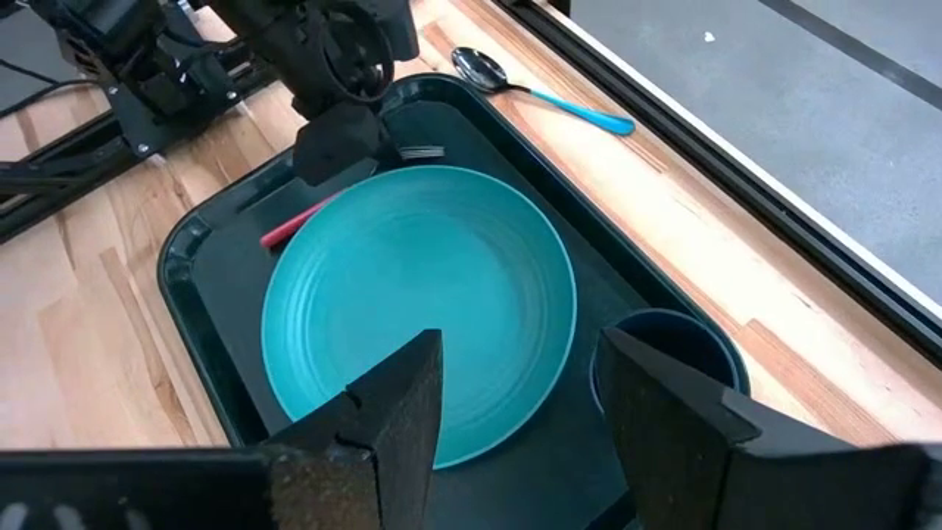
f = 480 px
[request] If the photo were rotated a quarter turn clockwise, would the dark cup end up nearer the top or bottom?
[reply] bottom
[request] Dragging the dark cup to the right in the image: toward the centre or away from the centre?
[reply] away from the centre
